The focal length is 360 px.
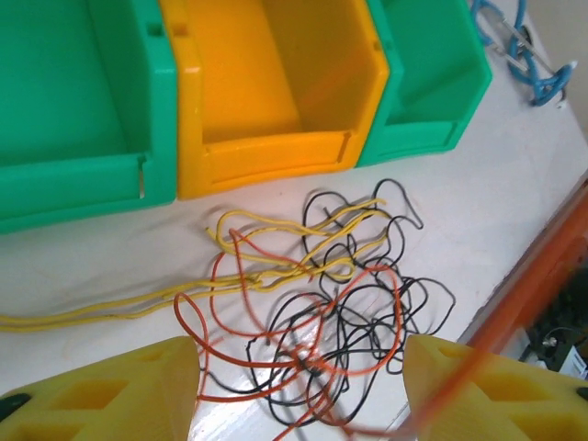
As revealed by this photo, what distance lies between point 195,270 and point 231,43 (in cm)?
15.3

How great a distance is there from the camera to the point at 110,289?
0.591 ft

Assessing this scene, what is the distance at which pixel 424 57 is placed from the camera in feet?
0.950

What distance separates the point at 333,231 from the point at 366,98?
0.094 metres

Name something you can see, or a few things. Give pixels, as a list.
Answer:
- cables [317, 276]

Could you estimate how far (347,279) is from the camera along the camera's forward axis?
256 mm

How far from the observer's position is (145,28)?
5.29 inches

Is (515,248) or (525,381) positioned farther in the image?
(515,248)

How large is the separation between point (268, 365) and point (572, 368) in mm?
383

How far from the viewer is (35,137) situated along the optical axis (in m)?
0.175

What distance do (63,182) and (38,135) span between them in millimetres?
55

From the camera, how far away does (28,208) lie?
0.457 ft

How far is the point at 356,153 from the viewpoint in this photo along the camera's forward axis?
0.233 meters

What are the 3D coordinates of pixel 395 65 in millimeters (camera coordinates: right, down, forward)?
(58, -89, 207)

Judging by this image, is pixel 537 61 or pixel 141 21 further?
pixel 537 61

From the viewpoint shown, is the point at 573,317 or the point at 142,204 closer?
the point at 142,204

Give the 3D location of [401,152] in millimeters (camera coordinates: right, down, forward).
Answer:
(79, -49, 265)

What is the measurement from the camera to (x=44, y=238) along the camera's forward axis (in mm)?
170
